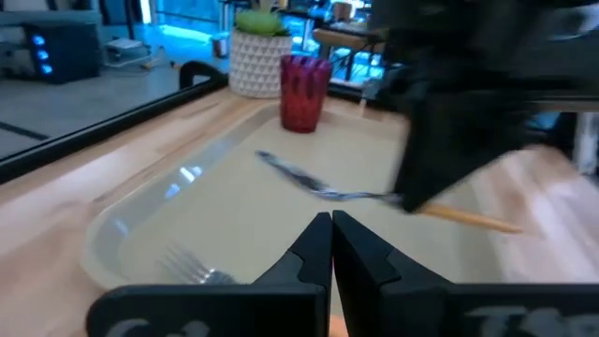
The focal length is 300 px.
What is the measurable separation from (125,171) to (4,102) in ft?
9.741

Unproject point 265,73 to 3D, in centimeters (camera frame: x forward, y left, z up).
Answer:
(61.8, 7.5, 20.1)

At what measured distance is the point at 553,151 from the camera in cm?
62.6

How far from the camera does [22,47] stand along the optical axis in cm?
275.7

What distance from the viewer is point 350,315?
81 millimetres

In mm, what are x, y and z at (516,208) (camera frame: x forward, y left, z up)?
(411, -293, -49)

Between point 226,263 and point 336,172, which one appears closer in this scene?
point 226,263

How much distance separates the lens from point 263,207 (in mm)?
337

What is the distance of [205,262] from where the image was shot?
0.261 meters

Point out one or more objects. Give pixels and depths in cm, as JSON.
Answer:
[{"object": "fork", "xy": [192, 267], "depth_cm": 25.6}]

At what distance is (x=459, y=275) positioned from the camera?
0.290m

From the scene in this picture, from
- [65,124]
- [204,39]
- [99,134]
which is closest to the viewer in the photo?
[99,134]

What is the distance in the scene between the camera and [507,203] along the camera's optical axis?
0.418 metres

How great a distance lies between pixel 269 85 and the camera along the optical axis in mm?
634

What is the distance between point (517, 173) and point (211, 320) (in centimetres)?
60.1

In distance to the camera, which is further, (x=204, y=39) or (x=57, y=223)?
(x=204, y=39)

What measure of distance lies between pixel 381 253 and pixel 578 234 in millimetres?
454

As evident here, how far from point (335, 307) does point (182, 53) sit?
160.53 inches
